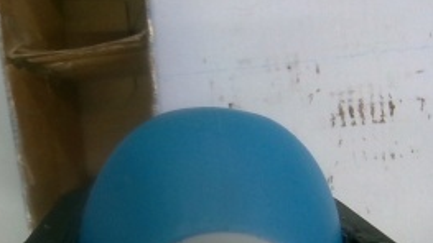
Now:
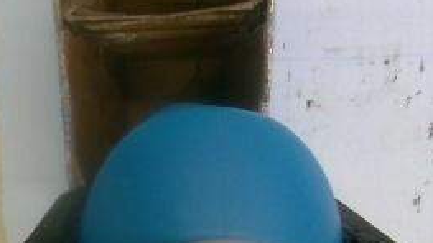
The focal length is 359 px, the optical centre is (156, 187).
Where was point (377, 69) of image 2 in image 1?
[282, 74]
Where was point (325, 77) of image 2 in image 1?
[241, 84]
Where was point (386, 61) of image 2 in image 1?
[288, 67]
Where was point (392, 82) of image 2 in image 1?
[296, 84]
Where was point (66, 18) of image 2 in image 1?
[9, 56]
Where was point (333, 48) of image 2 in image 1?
[244, 59]
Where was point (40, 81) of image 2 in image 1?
[8, 104]
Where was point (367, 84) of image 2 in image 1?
[276, 86]
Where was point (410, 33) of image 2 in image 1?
[305, 43]
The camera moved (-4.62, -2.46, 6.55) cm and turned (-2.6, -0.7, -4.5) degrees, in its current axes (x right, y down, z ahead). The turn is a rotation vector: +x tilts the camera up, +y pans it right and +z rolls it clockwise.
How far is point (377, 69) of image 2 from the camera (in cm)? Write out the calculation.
Same point in image 1: (282, 74)
Lens distortion: small
Without the rotation = (282, 74) rotated by (2.6, 0.7, 4.5) degrees = (298, 66)
Shift in x = 298 − 377 = -79 px
Pixels from centre = 298 − 156 = 142 px
Depth = (focal length × move right − pixels from centre × move ahead) ÷ shift = (359 × (-4.62) − 142 × 6.55) ÷ (-79) = (-1658.58 − 930.1) ÷ (-79) = -2588.68 ÷ (-79) = 32.8 cm
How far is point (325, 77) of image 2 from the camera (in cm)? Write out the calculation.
Same point in image 1: (241, 84)
Lens distortion: small
Without the rotation = (241, 84) rotated by (2.6, 0.7, 4.5) degrees = (255, 73)
Shift in x = 255 − 325 = -70 px
Pixels from centre = 255 − 156 = 99 px
Depth = (focal length × move right − pixels from centre × move ahead) ÷ shift = (359 × (-4.62) − 99 × 6.55) ÷ (-70) = (-1658.58 − 648.45) ÷ (-70) = -2307.03 ÷ (-70) = 33.0 cm
